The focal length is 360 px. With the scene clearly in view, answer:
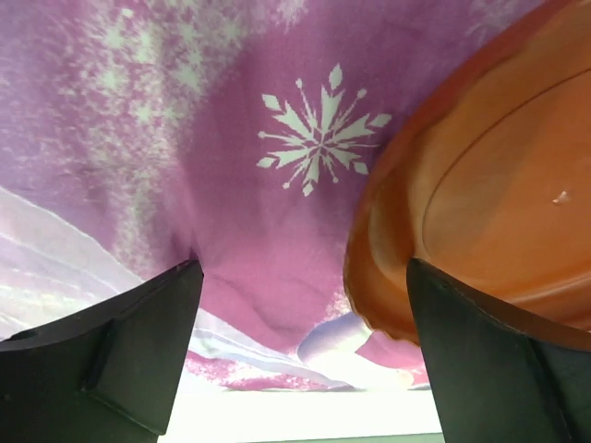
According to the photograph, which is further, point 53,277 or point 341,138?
point 53,277

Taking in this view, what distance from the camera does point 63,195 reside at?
4.78 inches

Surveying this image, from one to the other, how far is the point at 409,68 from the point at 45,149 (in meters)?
0.111

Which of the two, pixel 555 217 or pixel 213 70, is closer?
pixel 213 70

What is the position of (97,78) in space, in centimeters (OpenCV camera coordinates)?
(-5.6, -3.9, 9.8)

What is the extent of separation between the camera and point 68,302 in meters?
0.158

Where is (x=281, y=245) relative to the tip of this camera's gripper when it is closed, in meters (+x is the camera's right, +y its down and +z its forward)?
(-0.009, -0.010, -0.006)

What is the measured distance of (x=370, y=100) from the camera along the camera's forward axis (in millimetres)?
104

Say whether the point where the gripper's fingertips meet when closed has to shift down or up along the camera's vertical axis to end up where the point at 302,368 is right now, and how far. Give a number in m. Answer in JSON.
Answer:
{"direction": "down", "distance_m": 0.062}

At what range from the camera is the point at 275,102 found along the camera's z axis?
0.344 feet

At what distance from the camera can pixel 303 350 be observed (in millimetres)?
189

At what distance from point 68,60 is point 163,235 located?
2.52 inches

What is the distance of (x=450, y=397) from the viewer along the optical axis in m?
0.106

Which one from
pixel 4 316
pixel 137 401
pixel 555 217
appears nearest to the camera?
pixel 137 401

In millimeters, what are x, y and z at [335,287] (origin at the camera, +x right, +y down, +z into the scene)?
(16, 29, 163)

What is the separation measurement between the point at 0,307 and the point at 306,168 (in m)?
0.151

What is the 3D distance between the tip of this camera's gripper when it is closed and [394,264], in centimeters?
3.8

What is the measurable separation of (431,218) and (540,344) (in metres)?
0.073

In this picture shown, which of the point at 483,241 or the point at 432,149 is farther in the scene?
the point at 483,241

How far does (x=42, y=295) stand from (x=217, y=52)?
132mm

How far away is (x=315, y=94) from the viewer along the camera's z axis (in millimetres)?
103

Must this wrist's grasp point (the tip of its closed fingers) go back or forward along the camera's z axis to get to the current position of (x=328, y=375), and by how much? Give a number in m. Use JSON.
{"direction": "forward", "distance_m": 0.056}

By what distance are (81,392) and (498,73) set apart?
0.406 feet

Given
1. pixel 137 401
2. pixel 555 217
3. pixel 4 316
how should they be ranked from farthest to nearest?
pixel 4 316
pixel 555 217
pixel 137 401

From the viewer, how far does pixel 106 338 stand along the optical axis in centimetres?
8.0

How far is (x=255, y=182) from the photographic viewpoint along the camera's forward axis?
12.2 cm

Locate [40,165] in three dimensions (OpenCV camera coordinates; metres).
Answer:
(-0.083, -0.018, 0.114)
